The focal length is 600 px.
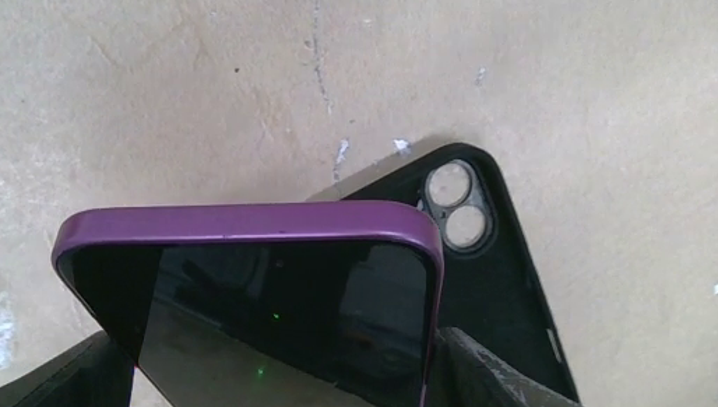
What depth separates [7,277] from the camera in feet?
0.616

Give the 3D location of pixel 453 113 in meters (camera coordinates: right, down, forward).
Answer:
(0.033, -0.031, 0.217)

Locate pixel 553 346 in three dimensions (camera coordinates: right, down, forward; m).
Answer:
(0.080, 0.059, 0.251)

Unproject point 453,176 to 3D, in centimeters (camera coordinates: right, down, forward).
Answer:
(3.4, -0.9, 22.3)

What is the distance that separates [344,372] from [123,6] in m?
0.127

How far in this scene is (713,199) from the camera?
0.850 ft

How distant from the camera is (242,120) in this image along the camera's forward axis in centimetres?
19.7

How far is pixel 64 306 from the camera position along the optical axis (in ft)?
0.640

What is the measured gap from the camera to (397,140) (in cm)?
21.4

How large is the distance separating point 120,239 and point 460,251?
0.502 feet

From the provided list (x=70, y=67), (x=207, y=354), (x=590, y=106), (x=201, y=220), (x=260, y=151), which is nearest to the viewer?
(x=201, y=220)

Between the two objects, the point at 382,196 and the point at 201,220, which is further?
the point at 382,196

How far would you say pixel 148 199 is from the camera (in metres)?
0.194

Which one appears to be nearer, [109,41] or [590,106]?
[109,41]

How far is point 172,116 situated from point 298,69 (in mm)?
43

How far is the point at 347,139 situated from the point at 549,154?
0.079 m

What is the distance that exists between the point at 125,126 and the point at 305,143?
0.193ft

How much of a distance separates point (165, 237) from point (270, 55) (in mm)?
110

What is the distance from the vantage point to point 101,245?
0.099 m

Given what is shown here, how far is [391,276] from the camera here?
0.106 metres

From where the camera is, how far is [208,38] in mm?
188

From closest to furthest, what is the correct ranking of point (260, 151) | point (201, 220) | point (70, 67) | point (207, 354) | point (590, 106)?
point (201, 220), point (207, 354), point (70, 67), point (260, 151), point (590, 106)

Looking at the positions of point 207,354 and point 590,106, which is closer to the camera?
point 207,354
